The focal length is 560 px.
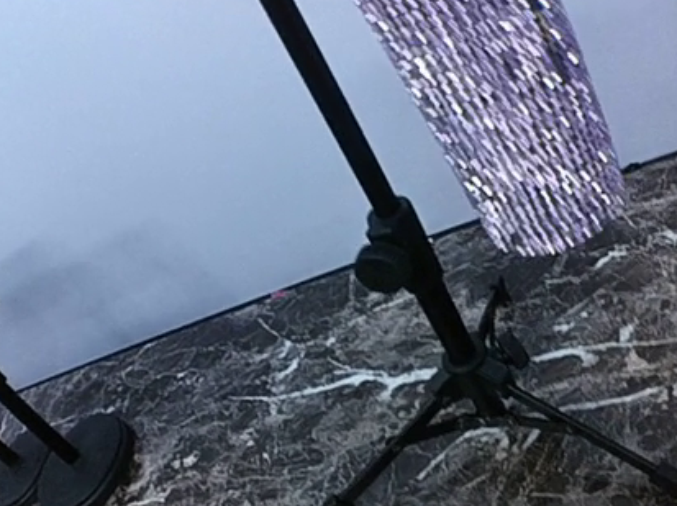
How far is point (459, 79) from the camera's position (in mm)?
102

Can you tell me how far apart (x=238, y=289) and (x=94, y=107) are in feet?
0.750

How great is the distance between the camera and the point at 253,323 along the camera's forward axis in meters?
0.505

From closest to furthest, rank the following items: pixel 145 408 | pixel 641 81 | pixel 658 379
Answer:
pixel 658 379 < pixel 641 81 < pixel 145 408

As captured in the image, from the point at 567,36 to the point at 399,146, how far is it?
36.9 cm

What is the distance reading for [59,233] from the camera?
0.539 meters

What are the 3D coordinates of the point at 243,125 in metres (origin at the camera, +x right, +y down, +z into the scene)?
(-0.080, -0.107, 0.460)

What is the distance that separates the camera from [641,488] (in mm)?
228

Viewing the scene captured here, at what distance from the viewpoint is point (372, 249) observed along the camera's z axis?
0.210 metres

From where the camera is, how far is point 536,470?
10.50 inches

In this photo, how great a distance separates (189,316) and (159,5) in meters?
0.324

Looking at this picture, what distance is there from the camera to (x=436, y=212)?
49.2 cm

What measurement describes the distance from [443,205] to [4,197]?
0.443m

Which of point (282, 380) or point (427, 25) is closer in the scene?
point (427, 25)

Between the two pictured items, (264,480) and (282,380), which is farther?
(282,380)

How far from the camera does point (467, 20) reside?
0.310ft

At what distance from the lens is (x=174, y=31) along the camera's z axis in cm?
41.7

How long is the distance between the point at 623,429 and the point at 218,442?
286mm

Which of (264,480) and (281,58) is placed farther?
(281,58)

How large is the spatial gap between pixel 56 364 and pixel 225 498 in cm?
42.2

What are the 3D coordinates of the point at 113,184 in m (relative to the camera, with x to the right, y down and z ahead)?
(-0.212, -0.066, 0.501)

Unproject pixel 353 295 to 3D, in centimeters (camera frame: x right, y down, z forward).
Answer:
(1.2, 3.5, 46.6)

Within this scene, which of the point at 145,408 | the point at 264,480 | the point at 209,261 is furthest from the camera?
the point at 209,261
